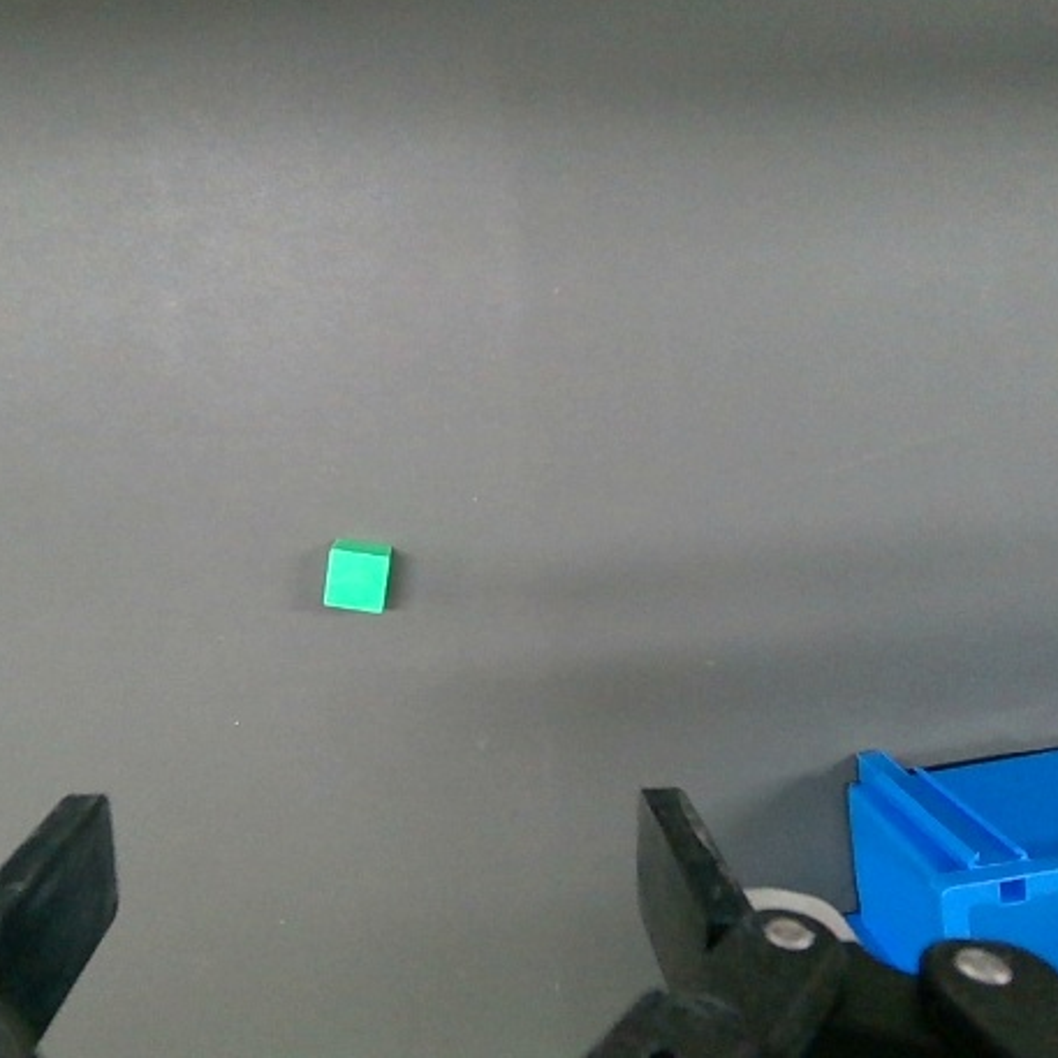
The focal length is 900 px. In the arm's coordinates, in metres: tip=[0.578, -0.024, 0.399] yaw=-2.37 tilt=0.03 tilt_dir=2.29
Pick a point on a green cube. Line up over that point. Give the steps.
Green cube: pixel (359, 566)
Spot straight below the gripper: (420, 533)
Gap right in the image ≈ -0.038 m
Gap up in the image ≈ -0.019 m
Image right, in the arm's axes = (cos(yaw), sin(yaw)) = (cos(-2.37), sin(-2.37)) = (-0.717, -0.697)
Image up, in the arm's axes = (-sin(yaw), cos(yaw)) = (0.697, -0.717)
Move = gap right × image right + gap up × image up = -0.038 × (-0.717, -0.697) + (-0.019) × (0.697, -0.717) = (0.014, 0.040) m
Target = tip + move = (0.578, -0.024) + (0.014, 0.040) = (0.592, 0.016) m
Distance to move = √(0.014² + 0.040²) = 0.042 m
Lined up to begin with (within 0.02 m)? 0.042 ≥ 0.02, so no
